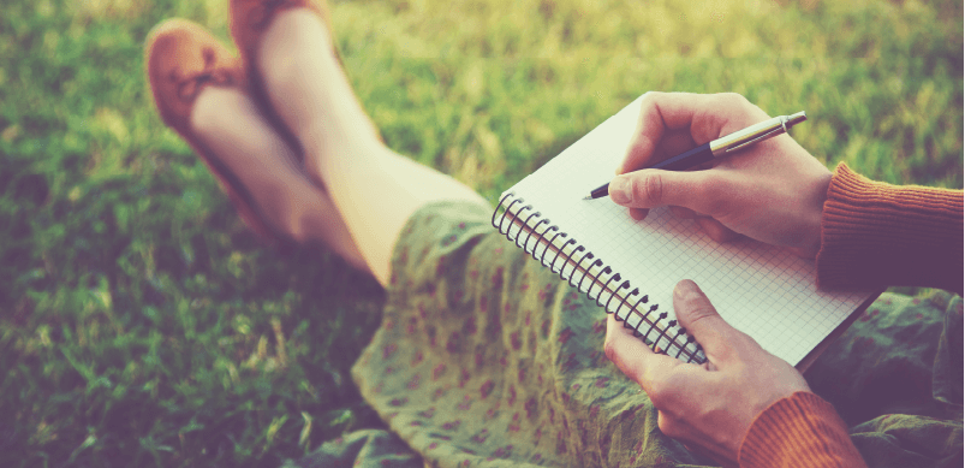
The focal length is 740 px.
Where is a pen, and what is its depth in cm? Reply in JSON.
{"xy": [720, 147], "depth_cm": 42.6}
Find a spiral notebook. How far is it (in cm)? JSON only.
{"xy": [666, 258], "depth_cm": 43.1}
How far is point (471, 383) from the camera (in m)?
0.549
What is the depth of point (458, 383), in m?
0.556
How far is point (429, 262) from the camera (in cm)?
54.4
